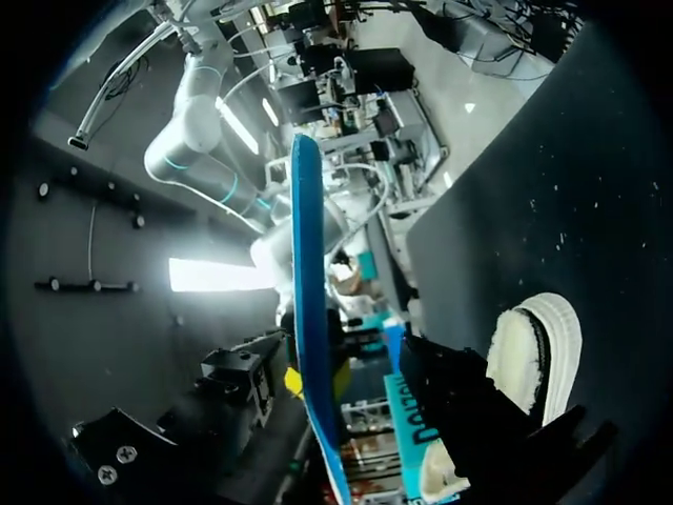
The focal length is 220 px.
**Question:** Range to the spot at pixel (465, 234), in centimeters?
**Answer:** The depth is 27.8 cm.

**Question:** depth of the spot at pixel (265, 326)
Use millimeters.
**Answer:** About 4652 mm.

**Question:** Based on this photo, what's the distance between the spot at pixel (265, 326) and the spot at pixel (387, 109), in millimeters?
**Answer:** Straight line: 4676 mm.

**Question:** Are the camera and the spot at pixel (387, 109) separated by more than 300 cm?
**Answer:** Nope.

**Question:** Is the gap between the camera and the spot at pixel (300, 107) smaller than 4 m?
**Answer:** Yep.

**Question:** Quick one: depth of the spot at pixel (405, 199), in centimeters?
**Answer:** Roughly 300.1 cm.

